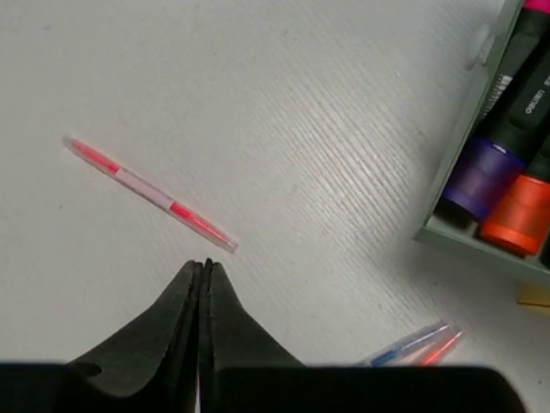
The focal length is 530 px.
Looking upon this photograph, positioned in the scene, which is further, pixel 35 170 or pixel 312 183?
pixel 35 170

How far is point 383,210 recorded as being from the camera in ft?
1.157

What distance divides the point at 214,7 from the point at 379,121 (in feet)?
0.488

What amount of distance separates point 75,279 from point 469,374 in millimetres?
368

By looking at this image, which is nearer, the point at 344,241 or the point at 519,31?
the point at 519,31

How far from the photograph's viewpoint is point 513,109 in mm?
253

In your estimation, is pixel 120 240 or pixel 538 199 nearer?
pixel 538 199

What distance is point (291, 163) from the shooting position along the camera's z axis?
0.364m

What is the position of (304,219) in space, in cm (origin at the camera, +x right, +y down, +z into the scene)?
(1.9, 0.9, 35.7)

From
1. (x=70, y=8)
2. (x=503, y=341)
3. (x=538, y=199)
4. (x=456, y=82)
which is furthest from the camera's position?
(x=70, y=8)

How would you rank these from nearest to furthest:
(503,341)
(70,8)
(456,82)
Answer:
(503,341), (456,82), (70,8)

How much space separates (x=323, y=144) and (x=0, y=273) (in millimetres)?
254

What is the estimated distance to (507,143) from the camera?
0.251m

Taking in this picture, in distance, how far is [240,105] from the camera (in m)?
0.375

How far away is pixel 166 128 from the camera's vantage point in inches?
14.88

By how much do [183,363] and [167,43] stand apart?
346 millimetres

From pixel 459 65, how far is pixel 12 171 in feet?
1.082

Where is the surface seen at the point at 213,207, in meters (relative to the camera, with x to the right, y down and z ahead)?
(-0.043, 0.001, 0.365)

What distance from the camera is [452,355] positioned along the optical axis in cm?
33.3

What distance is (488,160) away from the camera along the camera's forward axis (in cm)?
25.1

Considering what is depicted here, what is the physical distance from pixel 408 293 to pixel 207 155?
0.163m

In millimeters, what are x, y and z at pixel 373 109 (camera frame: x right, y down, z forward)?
(65, -65, 364)

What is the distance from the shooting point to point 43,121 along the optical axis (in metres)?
0.390
